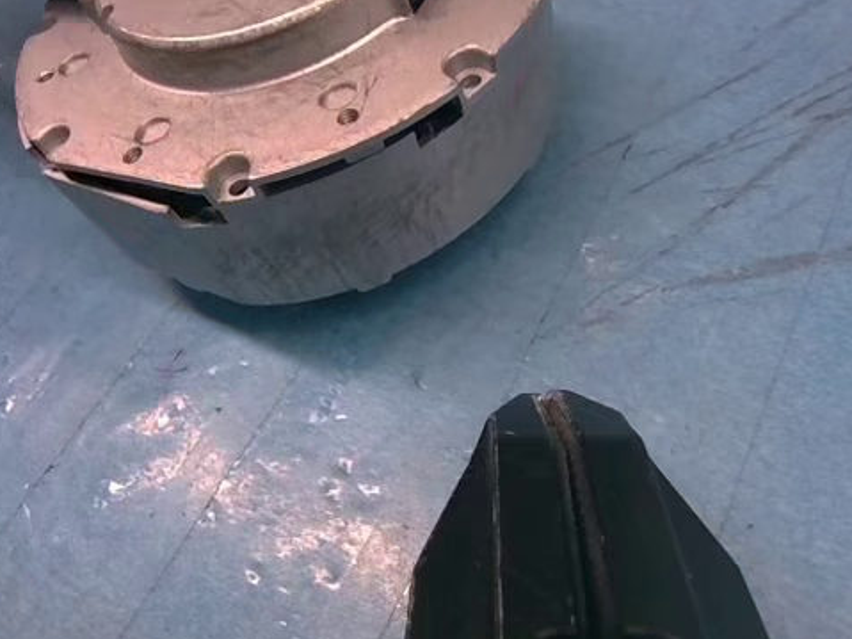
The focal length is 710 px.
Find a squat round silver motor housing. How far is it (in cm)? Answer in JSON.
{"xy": [283, 100], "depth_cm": 10.6}
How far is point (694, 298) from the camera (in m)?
0.119
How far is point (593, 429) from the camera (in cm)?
8.2
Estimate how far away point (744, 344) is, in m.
0.113
